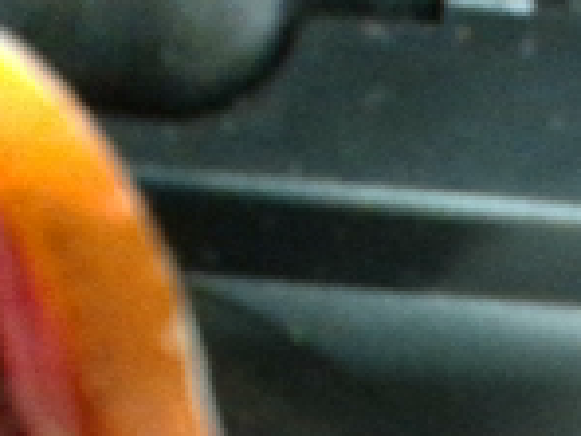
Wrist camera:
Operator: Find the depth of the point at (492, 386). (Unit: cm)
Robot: ~6.5 cm.
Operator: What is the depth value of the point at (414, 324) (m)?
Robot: ~0.067 m.
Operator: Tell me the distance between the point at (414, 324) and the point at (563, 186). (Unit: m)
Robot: ~0.012 m.
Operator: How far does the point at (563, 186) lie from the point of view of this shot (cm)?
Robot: ~5.9 cm.
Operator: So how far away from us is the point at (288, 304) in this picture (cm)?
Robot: ~6.7 cm.
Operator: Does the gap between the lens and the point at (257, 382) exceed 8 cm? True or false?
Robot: False.
